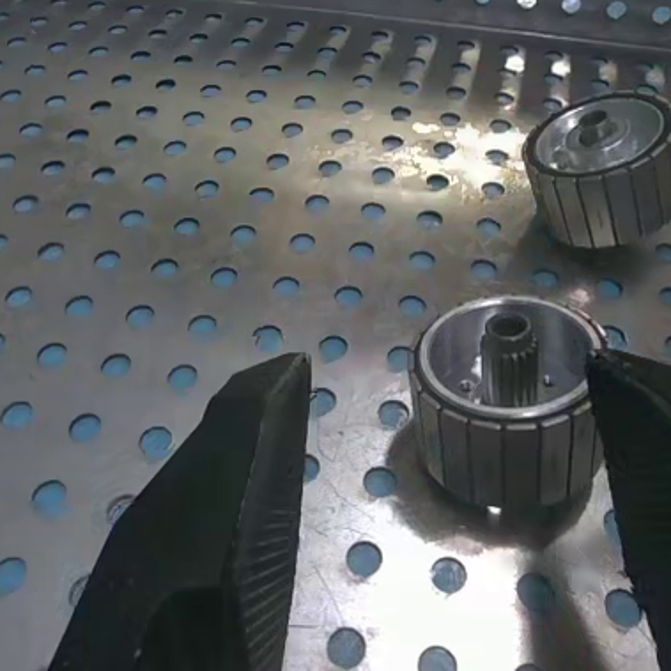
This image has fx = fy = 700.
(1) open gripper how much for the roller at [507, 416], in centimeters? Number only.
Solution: 3.0
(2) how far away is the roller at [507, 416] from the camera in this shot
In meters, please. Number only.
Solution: 0.112
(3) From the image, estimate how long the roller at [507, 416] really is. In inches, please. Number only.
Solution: 1.7
